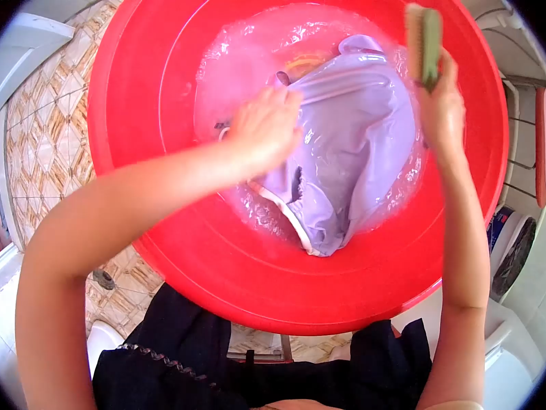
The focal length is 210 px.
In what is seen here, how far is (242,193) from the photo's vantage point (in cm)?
37.8

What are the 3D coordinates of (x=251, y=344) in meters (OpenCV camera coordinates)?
(-0.073, 0.481, 0.606)

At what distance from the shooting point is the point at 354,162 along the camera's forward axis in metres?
0.377

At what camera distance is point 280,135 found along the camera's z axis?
0.220 m

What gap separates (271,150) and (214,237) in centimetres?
16.5

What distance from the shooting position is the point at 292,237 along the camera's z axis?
0.415 meters

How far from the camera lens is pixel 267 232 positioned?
1.322 feet

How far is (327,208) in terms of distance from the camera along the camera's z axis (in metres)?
0.380

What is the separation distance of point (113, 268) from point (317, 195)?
0.613 m

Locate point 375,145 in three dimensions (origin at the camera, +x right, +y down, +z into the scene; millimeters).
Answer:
(194, -113, 350)

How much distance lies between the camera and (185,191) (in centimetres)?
19.0

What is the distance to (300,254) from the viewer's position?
389mm

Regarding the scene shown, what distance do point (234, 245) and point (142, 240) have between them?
15.2 cm

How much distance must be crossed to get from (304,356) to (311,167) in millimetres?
715

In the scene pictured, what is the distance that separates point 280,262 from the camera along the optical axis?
355mm

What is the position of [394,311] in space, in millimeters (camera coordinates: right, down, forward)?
(217, 185, 288)
